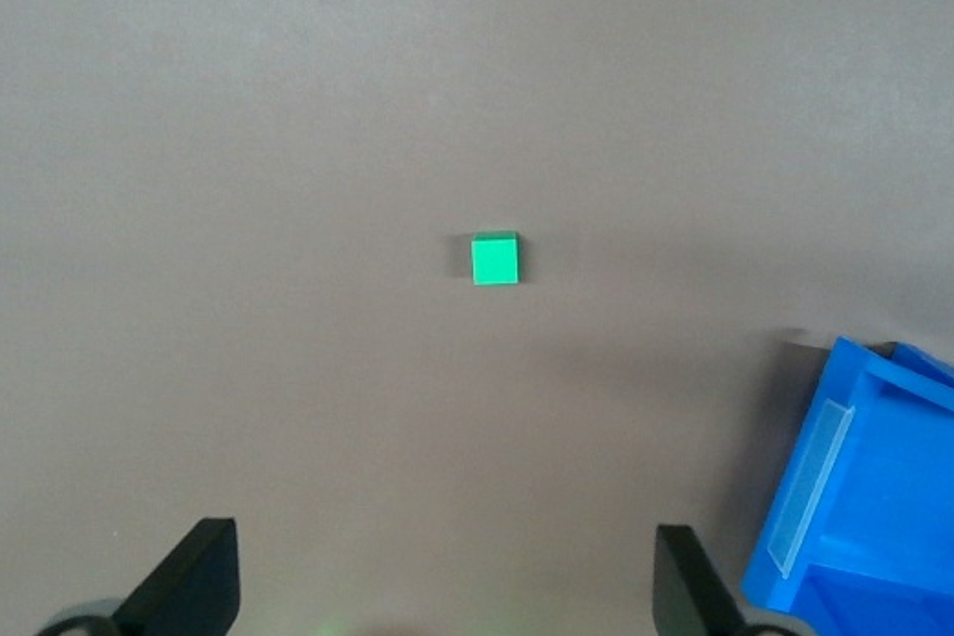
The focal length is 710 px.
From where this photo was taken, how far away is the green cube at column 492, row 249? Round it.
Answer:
About 57 centimeters from the camera.
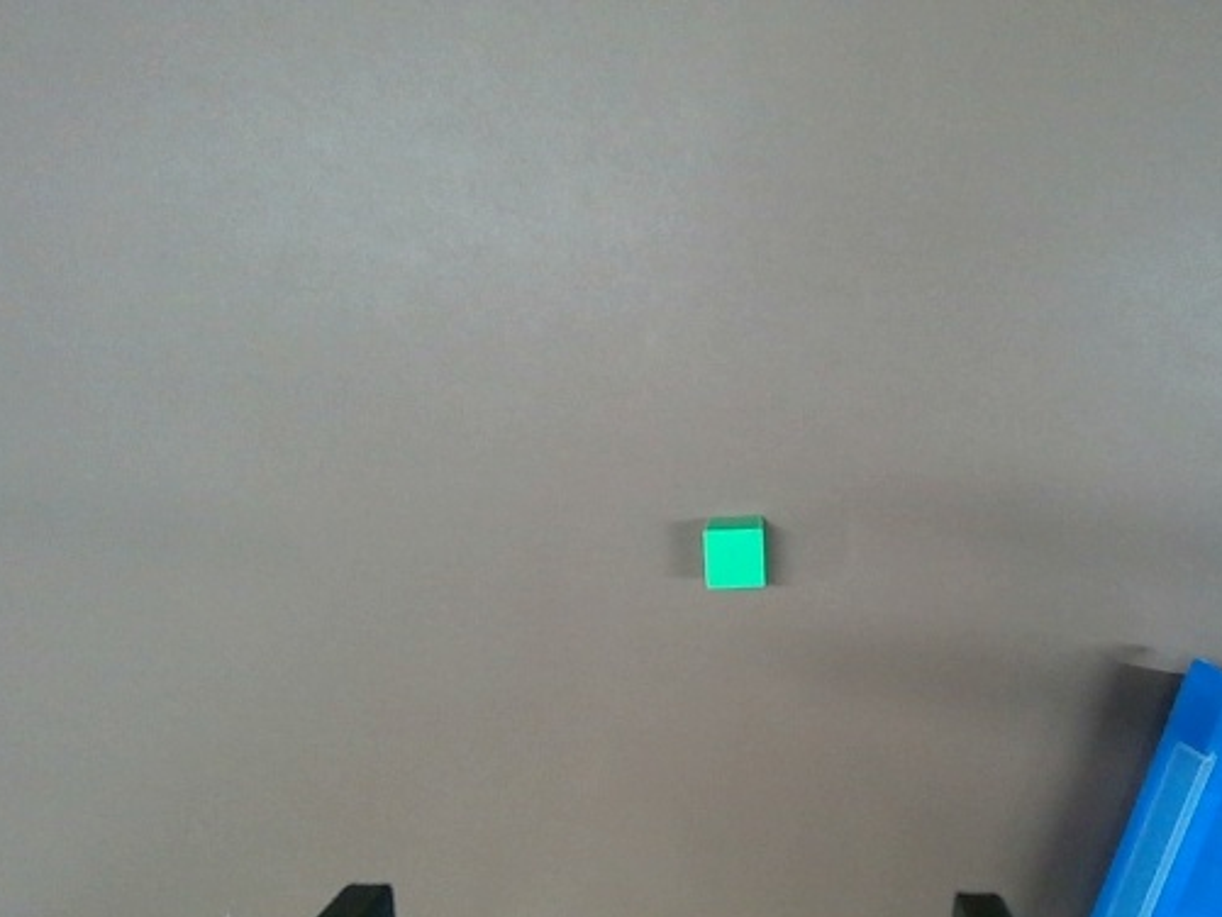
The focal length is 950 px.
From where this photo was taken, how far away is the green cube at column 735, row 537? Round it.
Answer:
About 56 centimeters from the camera.
